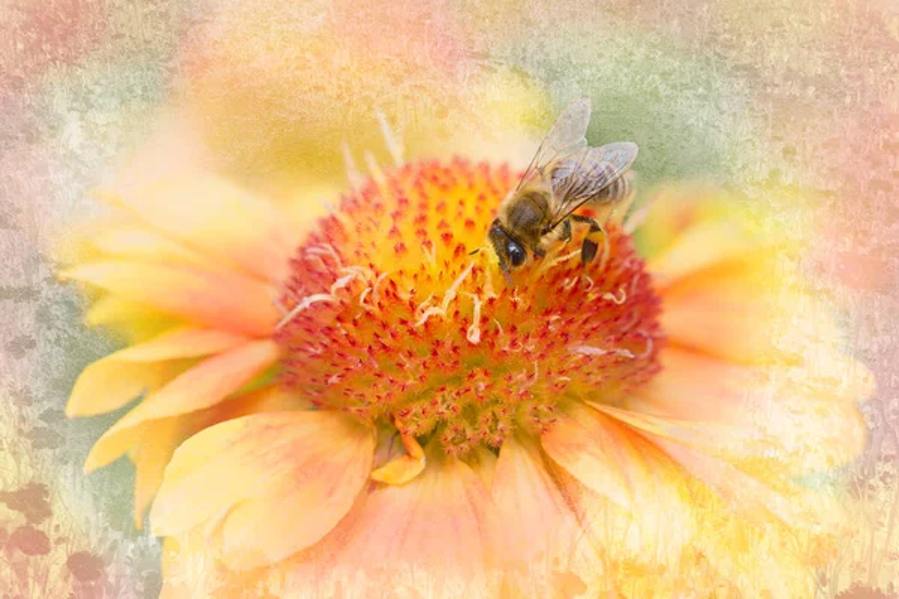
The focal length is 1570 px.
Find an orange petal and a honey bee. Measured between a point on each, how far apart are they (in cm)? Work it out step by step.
Orange petal: at (265, 482), depth: about 11.4 cm
Honey bee: at (561, 190), depth: about 11.7 cm
Difference in the image plane: about 3.1 cm
Depth difference = 11.7 - 11.4 = 0.3 cm
Total distance = sqrt(difference in the image plane^2 + depth difference^2) = sqrt(3.1^2 + 0.3^2) = 3.1 cm
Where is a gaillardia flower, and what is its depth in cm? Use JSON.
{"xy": [469, 399], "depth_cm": 11.3}
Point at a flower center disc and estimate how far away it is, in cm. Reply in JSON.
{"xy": [459, 315], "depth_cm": 11.4}
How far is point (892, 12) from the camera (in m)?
0.12
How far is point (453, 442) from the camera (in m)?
0.11
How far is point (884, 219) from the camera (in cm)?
12.3
